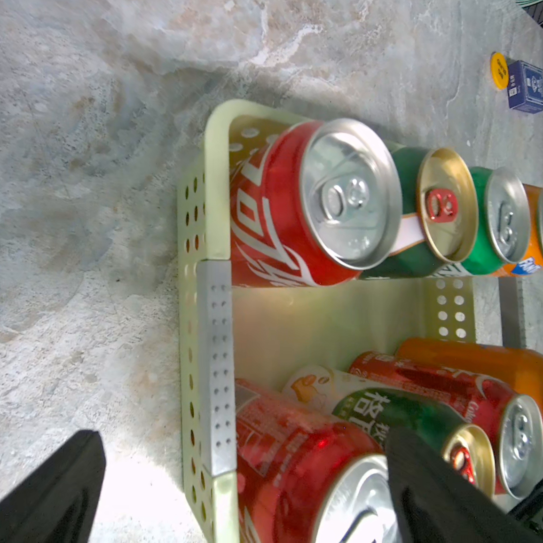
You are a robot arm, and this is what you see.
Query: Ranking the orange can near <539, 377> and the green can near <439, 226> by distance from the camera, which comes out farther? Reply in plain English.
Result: For the orange can near <539, 377> versus the green can near <439, 226>, the deeper object is the orange can.
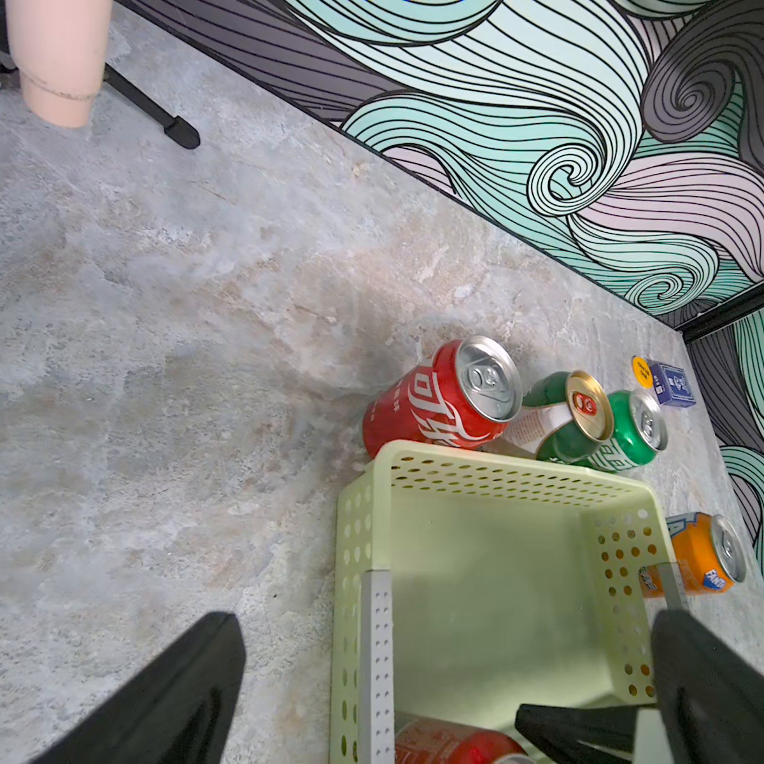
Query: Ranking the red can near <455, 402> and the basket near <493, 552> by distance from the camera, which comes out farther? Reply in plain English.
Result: For the red can near <455, 402> versus the basket near <493, 552>, the deeper object is the basket.
